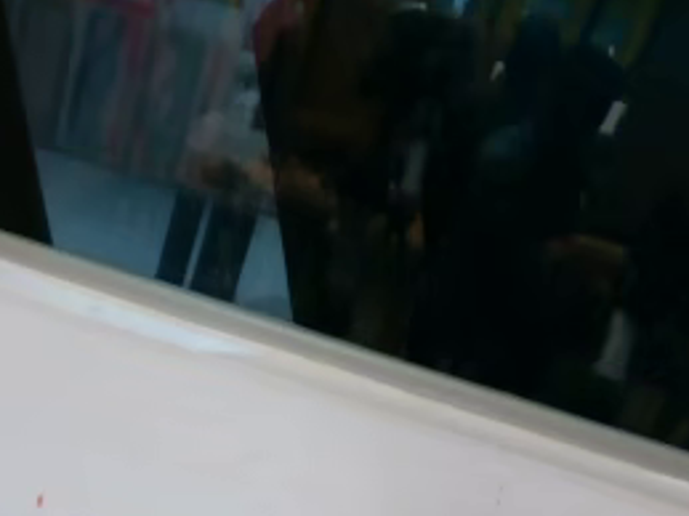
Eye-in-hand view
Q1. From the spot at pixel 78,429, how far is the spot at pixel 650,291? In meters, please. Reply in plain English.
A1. The distance of the spot at pixel 78,429 from the spot at pixel 650,291 is about 0.463 meters.

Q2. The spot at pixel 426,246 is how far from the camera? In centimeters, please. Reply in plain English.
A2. The distance from the camera to the spot at pixel 426,246 is 67.8 centimeters.

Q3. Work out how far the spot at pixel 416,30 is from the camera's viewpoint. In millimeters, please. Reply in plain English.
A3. In this image, the depth of the spot at pixel 416,30 is roughly 640 millimeters.

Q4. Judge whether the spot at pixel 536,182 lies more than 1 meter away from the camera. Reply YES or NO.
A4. NO

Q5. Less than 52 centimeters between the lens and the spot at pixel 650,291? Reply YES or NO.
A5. NO

